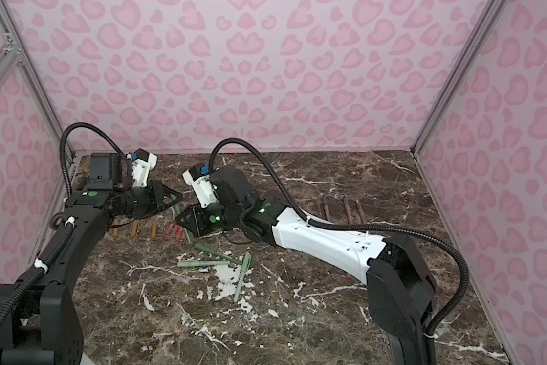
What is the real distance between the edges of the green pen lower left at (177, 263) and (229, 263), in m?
0.137
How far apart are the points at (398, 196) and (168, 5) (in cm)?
84.8
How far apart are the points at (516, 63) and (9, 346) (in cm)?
113.7
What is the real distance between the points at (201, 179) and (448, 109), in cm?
82.6
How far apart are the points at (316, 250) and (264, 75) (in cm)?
62.8
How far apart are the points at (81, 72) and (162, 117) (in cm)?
26.8
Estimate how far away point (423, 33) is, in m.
0.960
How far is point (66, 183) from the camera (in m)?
0.680
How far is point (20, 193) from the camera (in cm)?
100.9
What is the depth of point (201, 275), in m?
0.952
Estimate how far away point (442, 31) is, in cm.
95.5
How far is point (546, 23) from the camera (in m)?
0.778
